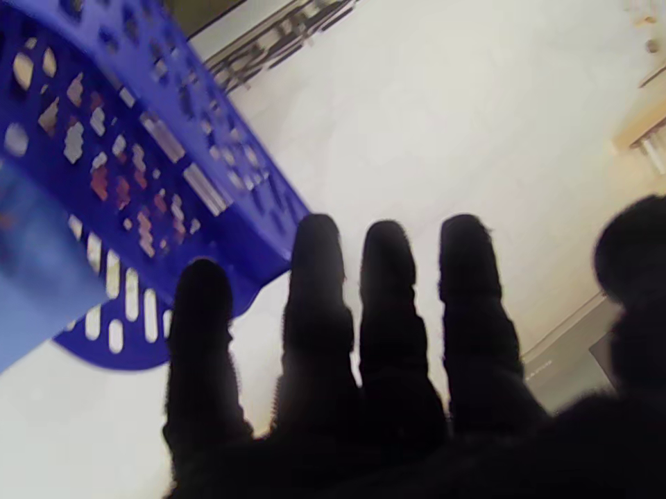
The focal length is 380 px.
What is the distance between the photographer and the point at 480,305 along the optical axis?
0.10 meters

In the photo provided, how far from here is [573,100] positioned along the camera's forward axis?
1.627 feet

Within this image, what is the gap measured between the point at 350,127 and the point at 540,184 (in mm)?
268

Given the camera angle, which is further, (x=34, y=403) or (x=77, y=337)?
(x=34, y=403)

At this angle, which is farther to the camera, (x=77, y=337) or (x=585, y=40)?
(x=585, y=40)

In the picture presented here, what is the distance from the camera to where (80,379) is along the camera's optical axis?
46.8cm

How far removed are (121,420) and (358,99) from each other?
53.6cm

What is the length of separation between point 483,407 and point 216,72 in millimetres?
522

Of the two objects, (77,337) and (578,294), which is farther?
(578,294)

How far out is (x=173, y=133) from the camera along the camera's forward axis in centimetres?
17.7

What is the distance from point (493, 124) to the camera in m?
0.50

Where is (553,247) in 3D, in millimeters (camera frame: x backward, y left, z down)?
(-524, -306, -3)

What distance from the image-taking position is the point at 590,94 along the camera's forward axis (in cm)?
49.7

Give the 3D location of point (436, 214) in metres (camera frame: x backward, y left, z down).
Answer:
(-0.529, -0.145, -0.049)

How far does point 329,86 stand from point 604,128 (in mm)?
373

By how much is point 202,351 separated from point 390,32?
510mm

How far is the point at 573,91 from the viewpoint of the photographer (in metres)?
0.49

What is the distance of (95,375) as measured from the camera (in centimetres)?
47.2

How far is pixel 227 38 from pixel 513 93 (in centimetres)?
37.9

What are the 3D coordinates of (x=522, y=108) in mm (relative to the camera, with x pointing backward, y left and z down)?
(-496, -249, -185)

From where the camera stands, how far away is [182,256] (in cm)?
25.6
